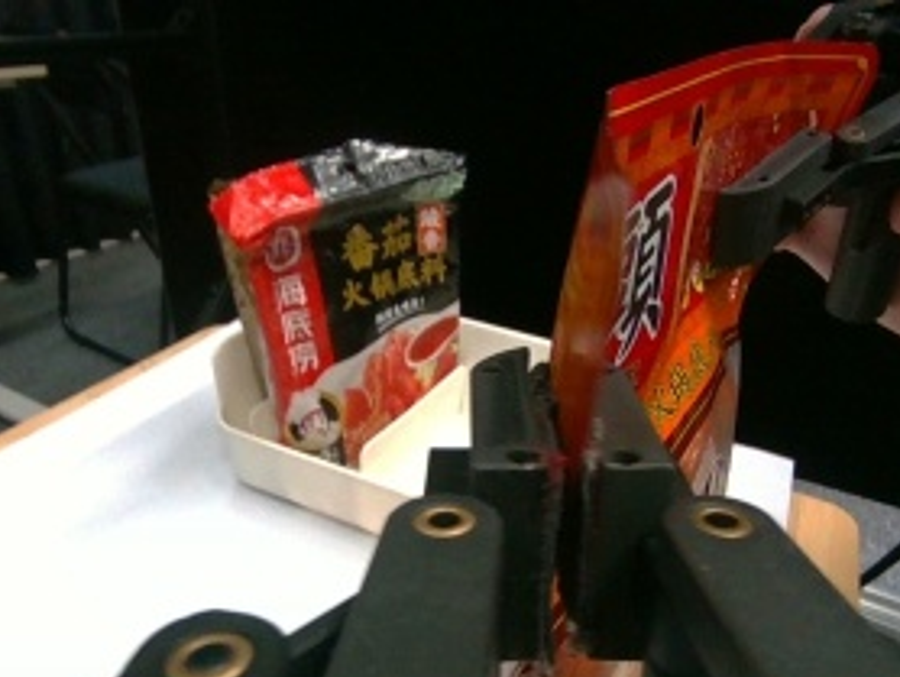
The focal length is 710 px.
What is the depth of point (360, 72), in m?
1.038
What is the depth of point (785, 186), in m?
0.183
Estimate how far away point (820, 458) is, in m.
0.788
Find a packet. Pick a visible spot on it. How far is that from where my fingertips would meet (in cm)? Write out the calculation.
Where the fingertips would meet: pixel (536, 436), depth ≈ 11.4 cm
Packet: pixel (335, 221), depth ≈ 38.6 cm
Forward = object depth − fingertip depth = 38.6 − 11.4 = 27.2 cm
Right of the fingertips ≈ -8.7 cm
Down from the fingertips ≈ -10.0 cm
Distance = √(forward² + right² + down²) = √(27.2² + (-8.7)² + (-10.0)²) = 30.3 cm
